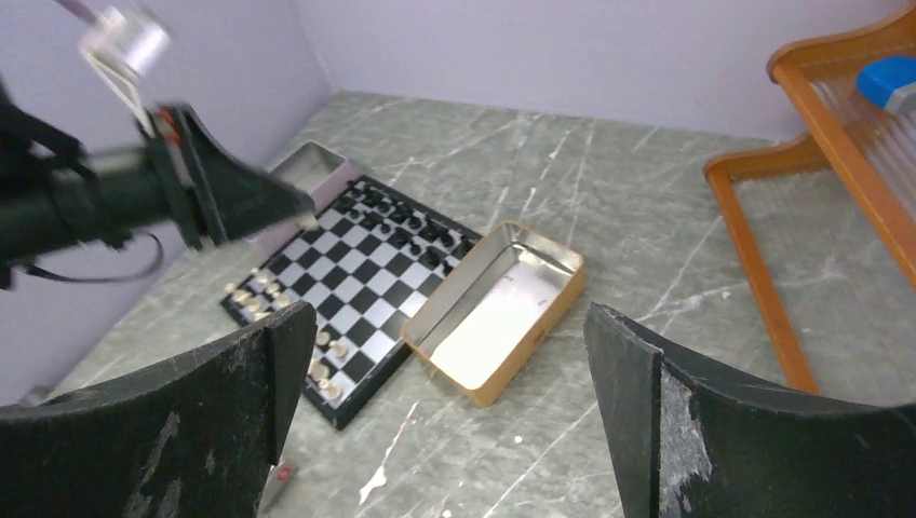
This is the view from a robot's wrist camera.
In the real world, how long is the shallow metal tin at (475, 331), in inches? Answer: Probably 7.6 inches.
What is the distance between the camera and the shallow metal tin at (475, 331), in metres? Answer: The shallow metal tin at (475, 331) sits about 0.536 metres away.
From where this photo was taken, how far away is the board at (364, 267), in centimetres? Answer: It's 61.7 centimetres away.
